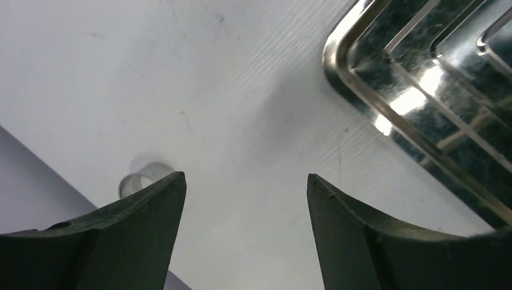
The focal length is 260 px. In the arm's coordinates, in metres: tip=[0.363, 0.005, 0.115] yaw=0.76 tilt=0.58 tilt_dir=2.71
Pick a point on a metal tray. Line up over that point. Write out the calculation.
Metal tray: pixel (416, 57)
Going straight down, the gripper lands at: (277, 127)
Gap right in the picture: about 0.107 m
Gap up in the picture: about 0.064 m
Picture right, in the arm's axes = (cos(yaw), sin(yaw)) = (cos(0.76), sin(0.76)) = (0.725, 0.689)
Picture up, in the arm's axes = (-sin(yaw), cos(yaw)) = (-0.689, 0.725)
Move = gap right * picture right + gap up * picture up = 0.107 * (0.725, 0.689) + 0.064 * (-0.689, 0.725) = (0.033, 0.120) m
New position = tip + move = (0.363, 0.005) + (0.033, 0.120) = (0.396, 0.125) m
Length of the move = sqrt(0.033^2 + 0.120^2) = 0.124 m
Lined up before moving (within 0.02 m)? 0.124 >= 0.02, so no
